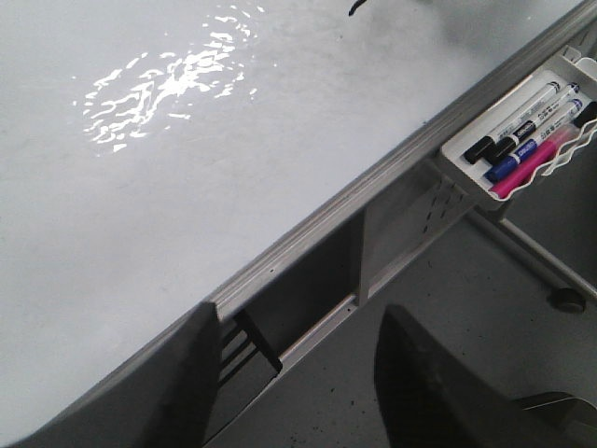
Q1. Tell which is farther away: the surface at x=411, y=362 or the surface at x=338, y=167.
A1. The surface at x=338, y=167.

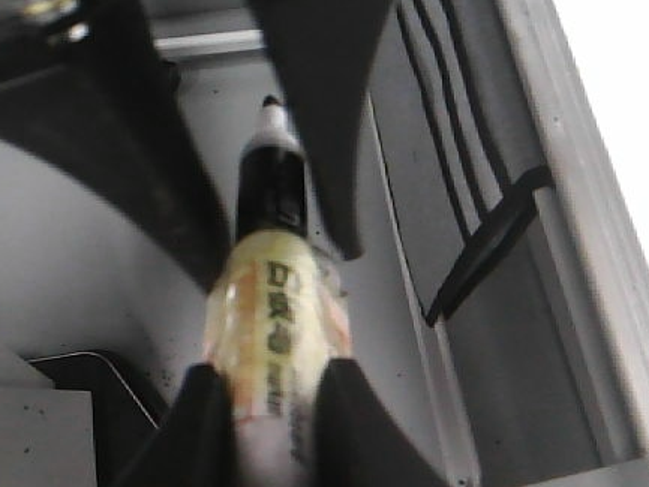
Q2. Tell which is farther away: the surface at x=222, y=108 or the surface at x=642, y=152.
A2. The surface at x=222, y=108.

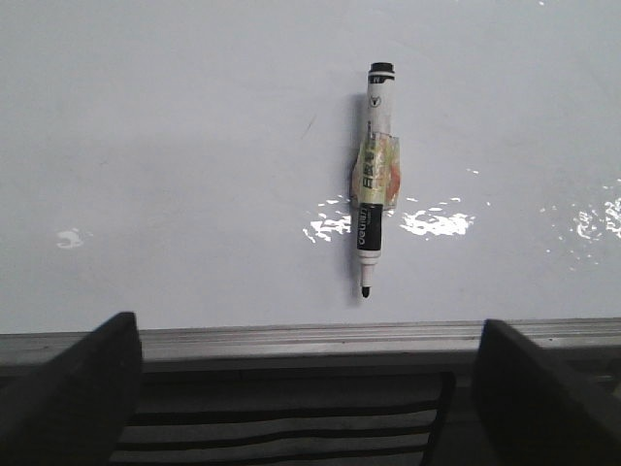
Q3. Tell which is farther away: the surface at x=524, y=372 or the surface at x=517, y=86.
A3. The surface at x=517, y=86.

